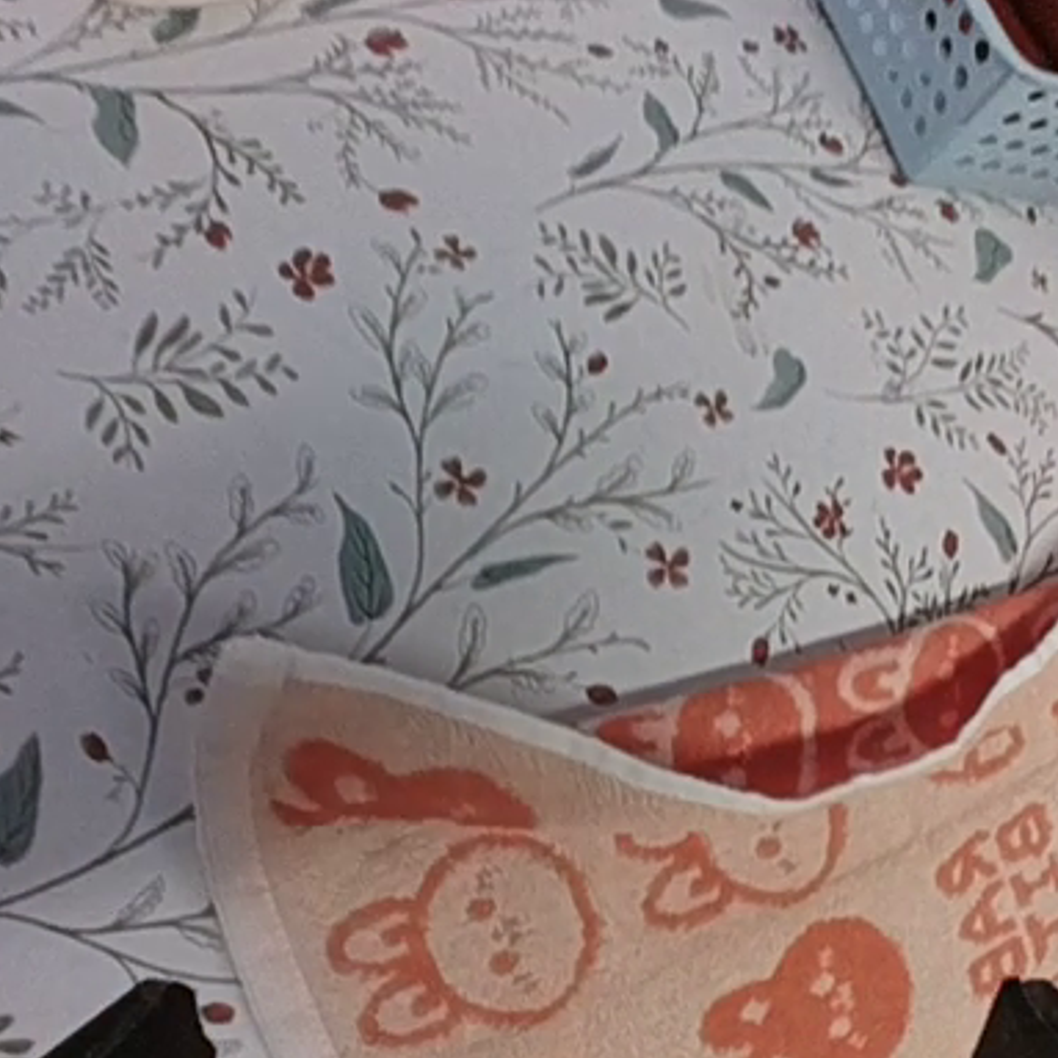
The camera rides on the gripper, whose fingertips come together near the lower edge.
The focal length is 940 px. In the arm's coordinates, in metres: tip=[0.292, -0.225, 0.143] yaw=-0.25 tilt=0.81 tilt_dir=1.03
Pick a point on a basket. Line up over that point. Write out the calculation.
Basket: pixel (970, 114)
Spot straight below the gripper: (435, 945)
Gap right in the picture: about 0.165 m
Gap up in the picture: about 0.268 m
Picture right, in the arm's axes = (cos(yaw), sin(yaw)) = (cos(-0.25), sin(-0.25)) = (0.969, -0.247)
Picture up, in the arm's axes = (-sin(yaw), cos(yaw)) = (0.247, 0.969)
Move = gap right * picture right + gap up * picture up = 0.165 * (0.969, -0.247) + 0.268 * (0.247, 0.969) = (0.226, 0.219) m
Goal = tip + move = (0.292, -0.225) + (0.226, 0.219) = (0.518, -0.006) m
Distance to move = sqrt(0.226^2 + 0.219^2) = 0.315 m
Lined up before moving (within 0.02 m)? 0.315 >= 0.02, so no
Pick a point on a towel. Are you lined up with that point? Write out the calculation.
Towel: pixel (584, 995)
Spot straight below the gripper: (435, 945)
Gap right in the picture: about 0.038 m
Gap up in the picture: about -0.013 m
Picture right, in the arm's axes = (cos(yaw), sin(yaw)) = (cos(-0.25), sin(-0.25)) = (0.969, -0.247)
Picture up, in the arm's axes = (-sin(yaw), cos(yaw)) = (0.247, 0.969)
Move = gap right * picture right + gap up * picture up = 0.038 * (0.969, -0.247) + (-0.013) * (0.247, 0.969) = (0.034, -0.022) m
Goal = tip + move = (0.292, -0.225) + (0.034, -0.022) = (0.326, -0.247) m
Distance to move = sqrt(0.034^2 + (-0.022)^2) = 0.040 m
Lined up (within 0.02 m)? 0.040 >= 0.02, so no
